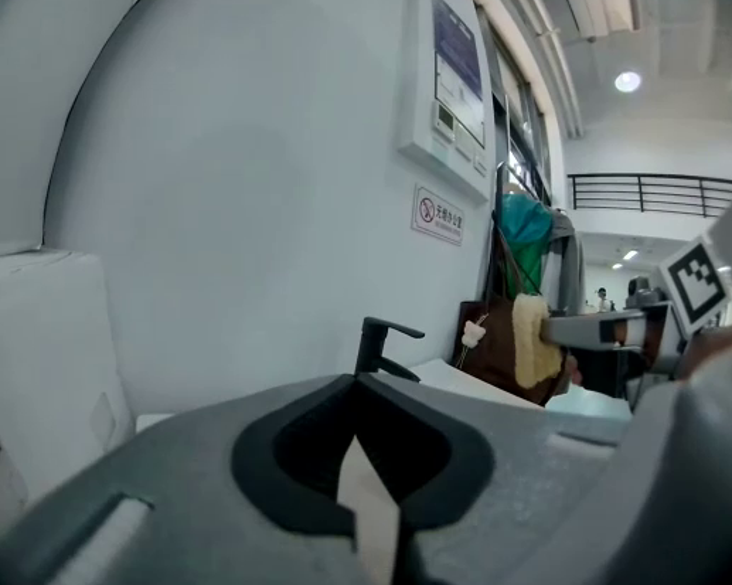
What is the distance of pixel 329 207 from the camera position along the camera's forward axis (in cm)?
36.1

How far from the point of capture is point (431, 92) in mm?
408

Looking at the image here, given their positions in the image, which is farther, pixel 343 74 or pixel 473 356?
pixel 473 356

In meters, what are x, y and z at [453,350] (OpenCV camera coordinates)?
(0.307, 0.207, 0.721)

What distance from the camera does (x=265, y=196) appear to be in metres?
0.288

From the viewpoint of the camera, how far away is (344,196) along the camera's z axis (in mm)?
376

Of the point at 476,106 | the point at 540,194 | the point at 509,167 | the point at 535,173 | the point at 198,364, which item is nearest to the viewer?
the point at 198,364

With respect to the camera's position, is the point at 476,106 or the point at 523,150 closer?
the point at 476,106

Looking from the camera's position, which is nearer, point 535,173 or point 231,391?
point 231,391

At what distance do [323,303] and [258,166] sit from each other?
0.846 feet

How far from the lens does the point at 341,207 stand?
14.83 inches

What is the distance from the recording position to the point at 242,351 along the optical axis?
1.020 feet

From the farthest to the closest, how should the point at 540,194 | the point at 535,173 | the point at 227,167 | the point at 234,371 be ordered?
the point at 540,194 → the point at 535,173 → the point at 234,371 → the point at 227,167

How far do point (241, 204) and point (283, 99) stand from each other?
0.198m

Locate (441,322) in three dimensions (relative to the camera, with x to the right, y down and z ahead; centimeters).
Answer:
(23.2, 9.4, 64.8)

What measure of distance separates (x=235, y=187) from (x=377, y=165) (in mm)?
288

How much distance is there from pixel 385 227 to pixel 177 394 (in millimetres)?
493

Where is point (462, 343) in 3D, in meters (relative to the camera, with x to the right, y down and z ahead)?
(0.319, 0.172, 0.679)

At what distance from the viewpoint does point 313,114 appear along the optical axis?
0.981ft

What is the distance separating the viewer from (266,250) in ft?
1.013

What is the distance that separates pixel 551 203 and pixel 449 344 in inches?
162.28

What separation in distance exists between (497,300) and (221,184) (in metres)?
0.800

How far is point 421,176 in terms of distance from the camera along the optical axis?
0.496m
